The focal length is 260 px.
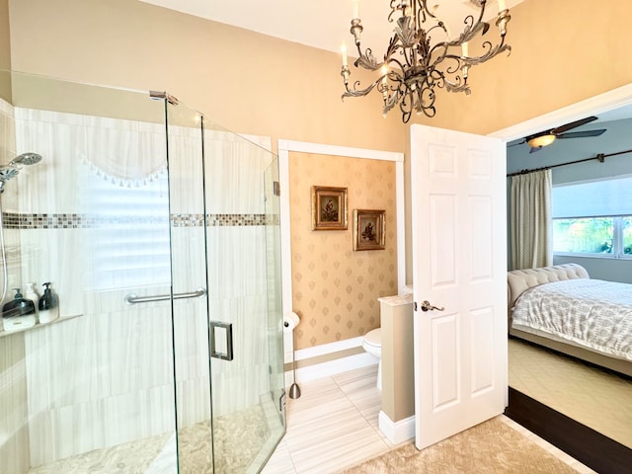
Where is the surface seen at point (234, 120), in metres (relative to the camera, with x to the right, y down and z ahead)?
(-0.68, -0.97, 2.19)

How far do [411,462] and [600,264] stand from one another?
5068 mm

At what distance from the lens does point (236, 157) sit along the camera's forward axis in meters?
1.92

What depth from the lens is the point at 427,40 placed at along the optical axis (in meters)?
1.21

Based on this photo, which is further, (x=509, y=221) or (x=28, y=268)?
(x=509, y=221)

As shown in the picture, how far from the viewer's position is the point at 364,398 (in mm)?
2182

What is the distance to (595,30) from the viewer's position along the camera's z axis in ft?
4.87

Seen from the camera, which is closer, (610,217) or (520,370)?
(520,370)

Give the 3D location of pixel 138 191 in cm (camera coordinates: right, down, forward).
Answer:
(-119, -31, 176)

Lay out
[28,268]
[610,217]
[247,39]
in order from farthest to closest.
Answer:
1. [610,217]
2. [247,39]
3. [28,268]

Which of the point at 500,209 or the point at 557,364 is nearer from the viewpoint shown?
the point at 500,209

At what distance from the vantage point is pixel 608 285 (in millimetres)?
3078

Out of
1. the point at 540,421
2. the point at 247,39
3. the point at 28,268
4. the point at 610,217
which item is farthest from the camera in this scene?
the point at 610,217

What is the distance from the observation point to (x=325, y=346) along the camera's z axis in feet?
8.29

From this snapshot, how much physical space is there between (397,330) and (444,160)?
3.88 feet

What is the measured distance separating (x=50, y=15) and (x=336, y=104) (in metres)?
2.13

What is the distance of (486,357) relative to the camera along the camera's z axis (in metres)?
1.89

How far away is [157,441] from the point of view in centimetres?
177

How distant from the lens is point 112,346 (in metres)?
1.71

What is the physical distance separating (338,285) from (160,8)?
268 centimetres

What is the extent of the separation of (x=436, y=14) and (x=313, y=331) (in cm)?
288

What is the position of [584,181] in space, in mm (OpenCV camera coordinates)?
(4341, -903, 4242)

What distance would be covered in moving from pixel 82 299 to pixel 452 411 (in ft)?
8.25
